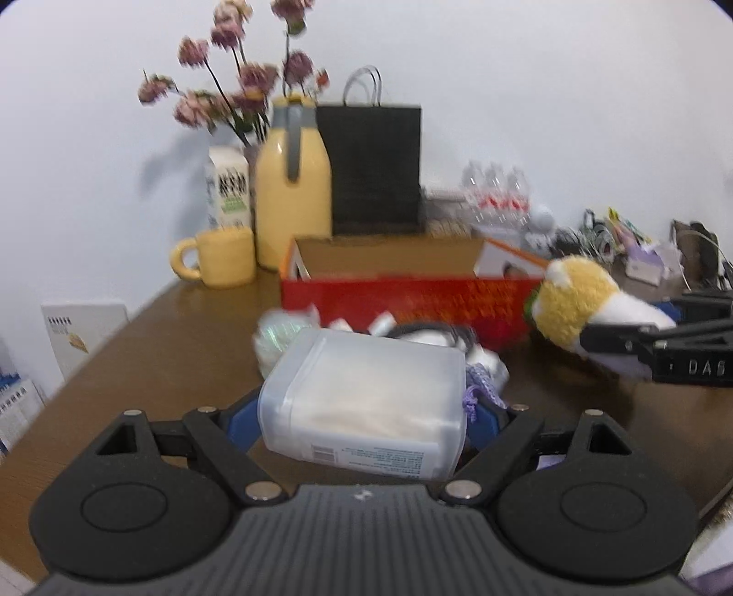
1. Need depth of the translucent plastic tub near (367, 394) from the camera.
Roughly 120 mm
2. 100 mm — is the brown worktop near (151, 349) closer than that to the camera?
No
3. Would you say the point at (528, 293) lies more than 200 mm from where the camera is?
Yes
4. How far away from the viewer does the point at (280, 58) sit?
Roughly 654 mm
5. I need to know which is nearer the camera, the point at (251, 41) or the point at (458, 360).
The point at (458, 360)
6. What's the range from the camera to the point at (428, 202)?
Roughly 688 mm
7. Checking: how far is the point at (242, 157) from my camera right now?
Roughly 617 mm
8. What's the z-distance of the point at (418, 200) from the camera?
Roughly 701 mm
